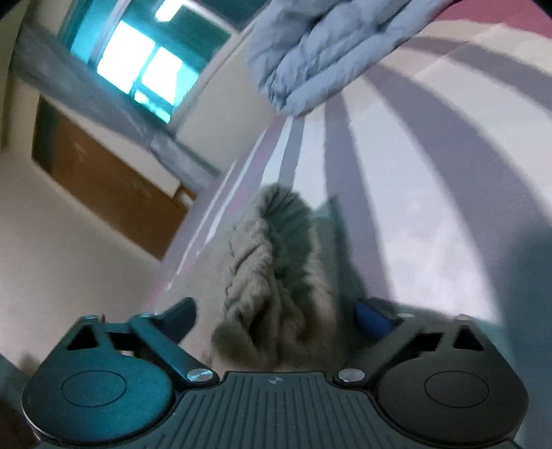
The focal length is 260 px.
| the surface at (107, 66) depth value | 1.2 meters |
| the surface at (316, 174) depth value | 0.3 meters |
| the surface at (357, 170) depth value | 0.2 meters |
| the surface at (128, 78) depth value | 1.3 meters |
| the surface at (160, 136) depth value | 1.4 meters |
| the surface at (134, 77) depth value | 1.3 meters |
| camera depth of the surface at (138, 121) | 1.4 meters |
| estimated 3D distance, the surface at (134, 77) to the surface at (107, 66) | 0.3 meters |
